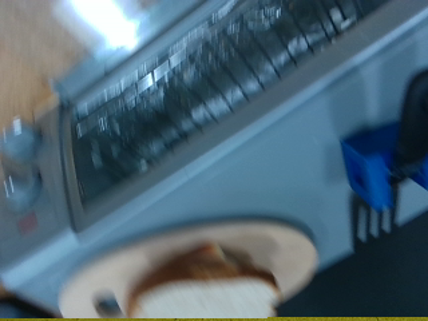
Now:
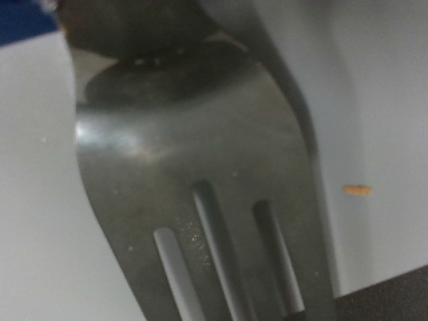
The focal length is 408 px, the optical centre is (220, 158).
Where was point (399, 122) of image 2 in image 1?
out of view
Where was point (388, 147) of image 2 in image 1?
out of view
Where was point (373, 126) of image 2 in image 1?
out of view
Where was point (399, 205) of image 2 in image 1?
out of view
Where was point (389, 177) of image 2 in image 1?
out of view
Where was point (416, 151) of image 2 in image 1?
out of view
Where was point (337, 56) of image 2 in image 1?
out of view
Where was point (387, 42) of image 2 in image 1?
out of view
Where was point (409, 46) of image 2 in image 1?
out of view
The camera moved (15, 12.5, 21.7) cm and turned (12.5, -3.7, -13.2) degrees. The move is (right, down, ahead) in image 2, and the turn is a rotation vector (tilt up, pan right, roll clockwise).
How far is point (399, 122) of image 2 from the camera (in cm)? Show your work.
Match in image 1: out of view, so can't triangulate
Depth by eye ≈ 9.2 cm
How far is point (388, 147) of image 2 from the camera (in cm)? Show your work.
Match in image 1: out of view, so can't triangulate
Depth by eye ≈ 9.5 cm
